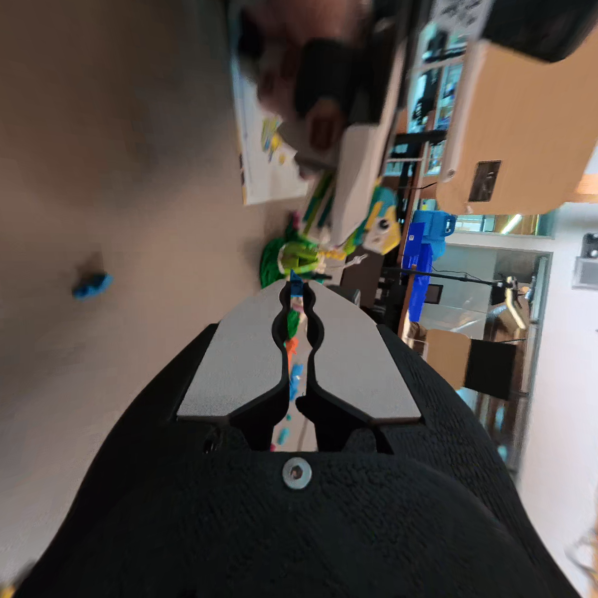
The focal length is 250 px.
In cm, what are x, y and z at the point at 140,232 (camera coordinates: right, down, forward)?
(-8.6, -3.6, 13.6)

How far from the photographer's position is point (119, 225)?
12.6 centimetres

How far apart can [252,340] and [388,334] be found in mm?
49

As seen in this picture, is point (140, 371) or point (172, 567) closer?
point (172, 567)

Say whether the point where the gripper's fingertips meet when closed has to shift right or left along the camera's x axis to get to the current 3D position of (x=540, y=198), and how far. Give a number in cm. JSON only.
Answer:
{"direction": "right", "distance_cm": 45.2}

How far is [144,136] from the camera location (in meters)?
0.130

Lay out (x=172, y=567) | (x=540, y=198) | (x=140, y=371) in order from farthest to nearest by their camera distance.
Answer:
(x=540, y=198)
(x=140, y=371)
(x=172, y=567)

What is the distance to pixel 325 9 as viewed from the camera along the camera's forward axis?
0.114m

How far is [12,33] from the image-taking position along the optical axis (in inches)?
3.38

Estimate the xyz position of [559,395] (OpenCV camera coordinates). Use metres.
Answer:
(3.045, 1.125, 2.929)

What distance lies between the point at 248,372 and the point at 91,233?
0.343 ft

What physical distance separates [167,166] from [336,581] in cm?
17.8

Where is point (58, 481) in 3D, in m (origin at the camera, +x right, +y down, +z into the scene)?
(-0.118, 0.090, 0.123)

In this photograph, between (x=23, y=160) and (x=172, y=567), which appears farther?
(x=23, y=160)

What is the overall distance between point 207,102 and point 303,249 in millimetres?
125

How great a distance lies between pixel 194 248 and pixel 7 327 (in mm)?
97

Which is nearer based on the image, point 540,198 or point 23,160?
point 23,160

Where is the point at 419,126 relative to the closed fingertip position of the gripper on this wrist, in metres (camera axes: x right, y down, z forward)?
(0.997, -1.418, 1.928)

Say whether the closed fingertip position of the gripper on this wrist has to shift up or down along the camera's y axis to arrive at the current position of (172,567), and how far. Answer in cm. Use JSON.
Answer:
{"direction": "down", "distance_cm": 5.0}

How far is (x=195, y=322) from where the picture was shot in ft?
0.608

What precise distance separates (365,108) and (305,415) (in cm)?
47.6

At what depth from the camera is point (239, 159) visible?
19.5 centimetres

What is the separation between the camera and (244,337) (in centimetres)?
8.9

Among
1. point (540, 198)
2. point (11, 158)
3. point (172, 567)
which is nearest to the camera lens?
point (172, 567)

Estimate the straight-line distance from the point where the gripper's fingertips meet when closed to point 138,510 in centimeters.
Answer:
11.3

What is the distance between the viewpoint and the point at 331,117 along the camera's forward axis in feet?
0.399

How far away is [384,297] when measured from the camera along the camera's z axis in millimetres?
2035
